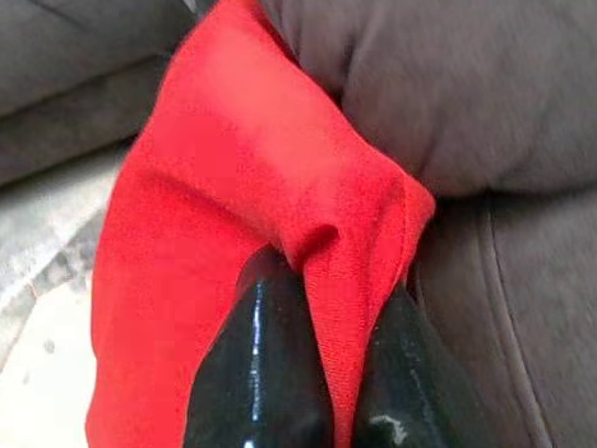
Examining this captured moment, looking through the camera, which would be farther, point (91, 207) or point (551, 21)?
point (91, 207)

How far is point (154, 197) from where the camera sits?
14.1 centimetres

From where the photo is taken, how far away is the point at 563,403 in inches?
5.49

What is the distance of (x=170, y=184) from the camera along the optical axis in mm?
137

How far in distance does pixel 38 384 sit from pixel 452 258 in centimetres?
71.5

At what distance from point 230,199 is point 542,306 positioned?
3.97 inches

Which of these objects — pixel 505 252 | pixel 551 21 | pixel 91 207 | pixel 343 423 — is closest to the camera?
pixel 343 423

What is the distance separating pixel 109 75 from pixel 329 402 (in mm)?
823

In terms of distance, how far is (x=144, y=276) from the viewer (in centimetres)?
13.8

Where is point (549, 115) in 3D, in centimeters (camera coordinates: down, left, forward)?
(-3.1, -7.0, 14.7)

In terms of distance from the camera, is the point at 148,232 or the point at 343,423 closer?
the point at 343,423

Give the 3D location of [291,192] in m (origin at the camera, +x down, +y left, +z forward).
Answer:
(-0.005, 0.001, 0.077)

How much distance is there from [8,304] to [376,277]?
89.6 cm

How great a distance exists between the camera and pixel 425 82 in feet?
0.485

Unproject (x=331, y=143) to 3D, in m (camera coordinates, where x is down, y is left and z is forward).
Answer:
(-0.015, -0.006, 0.097)

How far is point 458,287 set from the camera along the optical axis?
6.79 inches

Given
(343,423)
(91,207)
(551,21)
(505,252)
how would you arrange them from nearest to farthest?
(343,423) → (551,21) → (505,252) → (91,207)

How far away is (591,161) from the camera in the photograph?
0.155 metres

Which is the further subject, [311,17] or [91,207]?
[91,207]

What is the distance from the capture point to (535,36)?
139mm

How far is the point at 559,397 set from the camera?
14.0 cm

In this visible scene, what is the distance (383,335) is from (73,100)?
0.851m

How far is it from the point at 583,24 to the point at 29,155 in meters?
0.896
